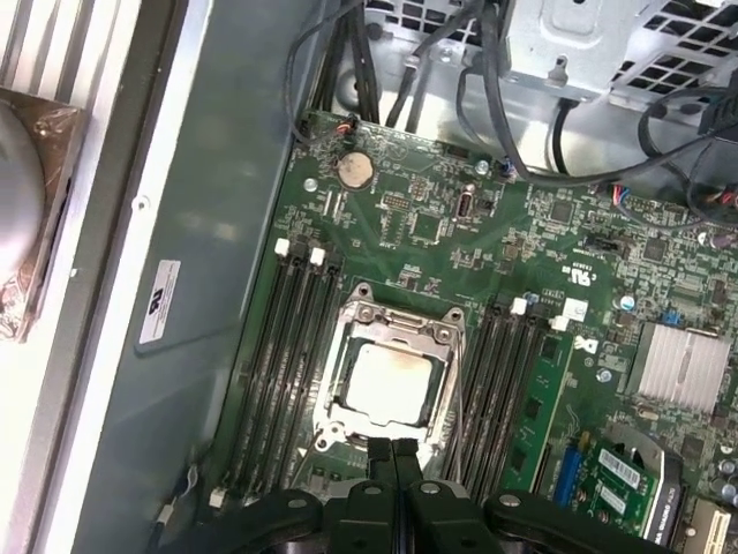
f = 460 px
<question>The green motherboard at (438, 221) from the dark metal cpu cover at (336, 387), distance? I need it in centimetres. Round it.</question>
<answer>About 11 centimetres</answer>
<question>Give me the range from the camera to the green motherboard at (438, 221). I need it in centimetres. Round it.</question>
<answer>About 27 centimetres</answer>
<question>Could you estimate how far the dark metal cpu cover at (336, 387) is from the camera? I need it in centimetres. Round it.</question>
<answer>About 26 centimetres</answer>
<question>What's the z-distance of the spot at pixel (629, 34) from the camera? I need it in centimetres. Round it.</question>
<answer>About 18 centimetres</answer>
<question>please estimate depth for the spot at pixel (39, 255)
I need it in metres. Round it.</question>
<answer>About 0.29 metres</answer>
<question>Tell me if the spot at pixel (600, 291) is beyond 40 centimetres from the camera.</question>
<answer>No</answer>
